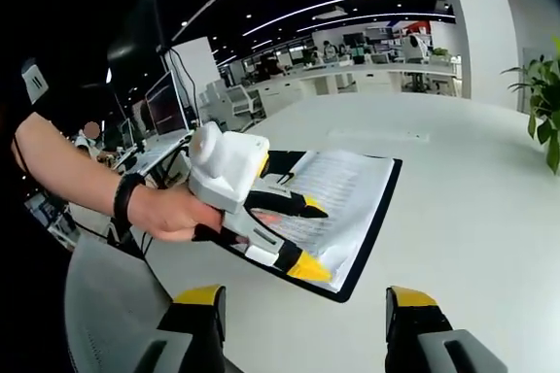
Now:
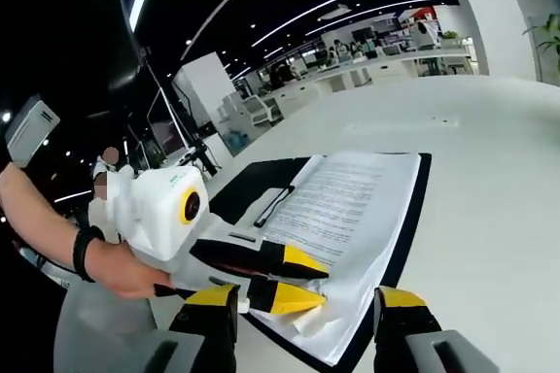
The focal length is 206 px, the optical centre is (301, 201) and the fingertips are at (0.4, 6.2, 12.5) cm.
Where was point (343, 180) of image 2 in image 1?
[334, 171]
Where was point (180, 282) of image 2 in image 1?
[235, 223]
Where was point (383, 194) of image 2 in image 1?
[364, 185]
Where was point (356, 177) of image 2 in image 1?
[344, 170]
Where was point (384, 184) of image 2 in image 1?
[365, 178]
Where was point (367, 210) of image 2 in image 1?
[353, 194]
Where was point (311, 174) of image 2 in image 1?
[308, 164]
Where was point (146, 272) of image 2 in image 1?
[203, 212]
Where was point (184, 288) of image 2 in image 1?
[235, 229]
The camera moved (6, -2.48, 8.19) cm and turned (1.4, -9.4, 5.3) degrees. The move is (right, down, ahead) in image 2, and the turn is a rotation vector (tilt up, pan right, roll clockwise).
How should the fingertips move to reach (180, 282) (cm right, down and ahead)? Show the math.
In image 1: (235, 223)
Lens distortion: too large to triangulate
Depth by eye ≈ 13.1 cm
Right of the camera ≈ -9.5 cm
Down from the camera ≈ 6.3 cm
From the fingertips = (right, down, depth) - fingertips = (-9.5, 6.3, 13.1) - (0.4, 6.2, 12.5) = (-9.9, 0.1, 0.6) cm
Between the fingers? no
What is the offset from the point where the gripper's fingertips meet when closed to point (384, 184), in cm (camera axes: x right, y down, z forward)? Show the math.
In image 1: (365, 178)
Lens distortion: too large to triangulate
Depth by eye ≈ 26.2 cm
Right of the camera ≈ 11.2 cm
Down from the camera ≈ -2.3 cm
From the fingertips = (right, down, depth) - fingertips = (11.2, -2.3, 26.2) - (0.4, 6.2, 12.5) = (10.8, -8.5, 13.7) cm
Between the fingers? no
